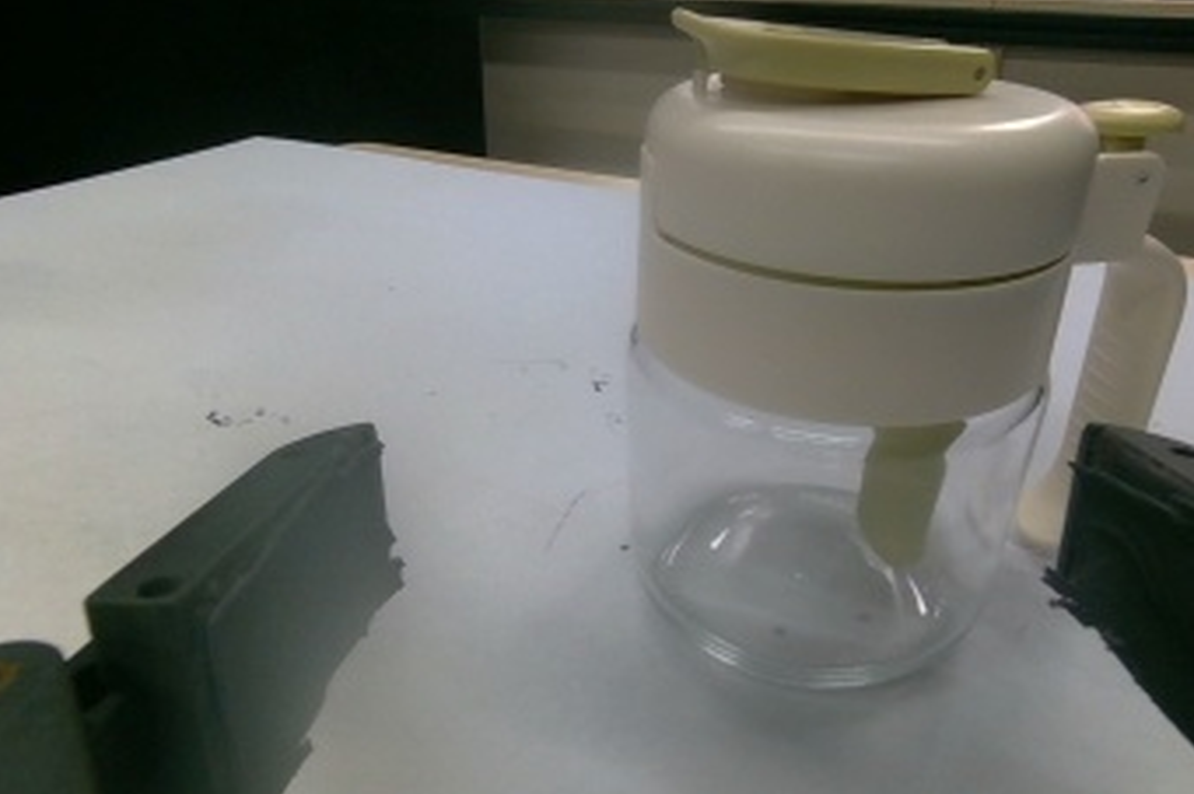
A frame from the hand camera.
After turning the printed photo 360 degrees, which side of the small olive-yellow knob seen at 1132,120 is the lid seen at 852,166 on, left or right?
left

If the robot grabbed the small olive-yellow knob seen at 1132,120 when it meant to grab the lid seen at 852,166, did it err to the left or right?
right

